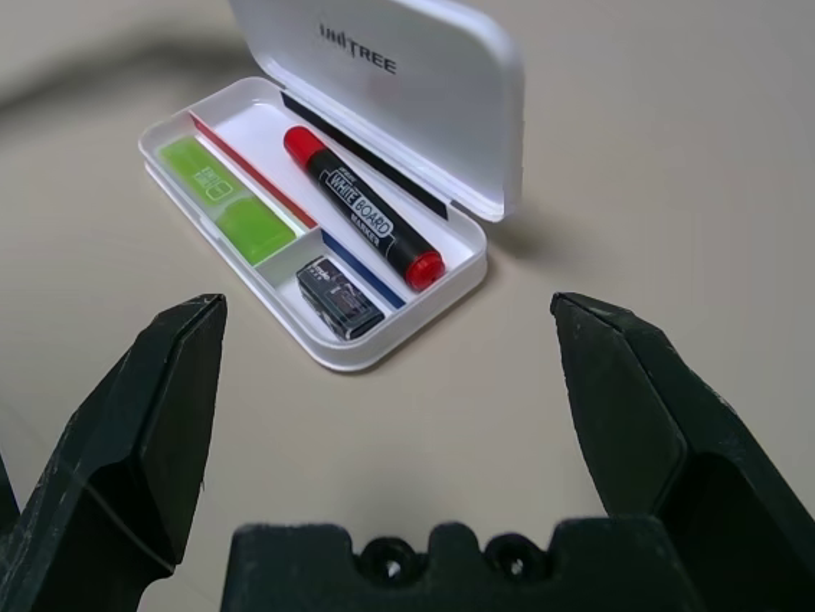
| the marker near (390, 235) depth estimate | 9.1 in |
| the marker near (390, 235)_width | 0.6 in |
